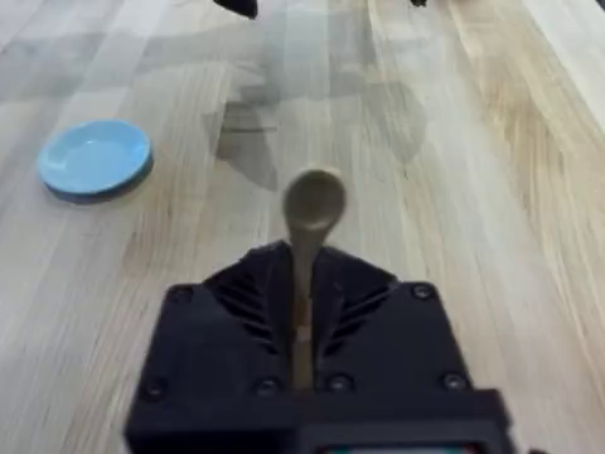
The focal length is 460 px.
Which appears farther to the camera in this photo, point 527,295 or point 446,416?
point 527,295

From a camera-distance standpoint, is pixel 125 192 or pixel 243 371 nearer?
pixel 243 371

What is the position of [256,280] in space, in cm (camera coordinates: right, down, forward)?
(-1.5, 1.8, 15.2)

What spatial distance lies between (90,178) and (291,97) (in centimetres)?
18.2

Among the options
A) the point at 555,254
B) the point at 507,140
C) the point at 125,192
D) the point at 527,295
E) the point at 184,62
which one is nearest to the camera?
the point at 527,295

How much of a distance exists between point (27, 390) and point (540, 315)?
291mm

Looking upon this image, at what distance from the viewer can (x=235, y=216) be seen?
1.051ft

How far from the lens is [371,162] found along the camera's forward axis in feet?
1.178

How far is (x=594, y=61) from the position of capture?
45.9cm

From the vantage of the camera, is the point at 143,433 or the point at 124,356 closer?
the point at 143,433

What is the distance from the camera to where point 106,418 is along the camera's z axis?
0.769ft

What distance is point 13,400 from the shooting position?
23.9cm

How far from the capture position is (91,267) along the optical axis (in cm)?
29.1

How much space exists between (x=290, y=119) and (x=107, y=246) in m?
0.180

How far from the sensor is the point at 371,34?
0.482m

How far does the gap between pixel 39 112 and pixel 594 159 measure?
18.00 inches

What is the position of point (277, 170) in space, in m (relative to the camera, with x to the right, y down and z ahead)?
(-0.019, -0.043, 0.351)

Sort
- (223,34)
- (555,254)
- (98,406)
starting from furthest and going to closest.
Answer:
(223,34), (555,254), (98,406)

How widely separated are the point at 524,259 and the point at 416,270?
0.073 metres

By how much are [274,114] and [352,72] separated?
0.320 ft

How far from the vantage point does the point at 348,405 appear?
0.099 m

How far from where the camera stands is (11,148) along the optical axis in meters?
0.360

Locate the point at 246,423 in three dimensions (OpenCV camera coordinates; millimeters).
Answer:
(-12, 41, 96)
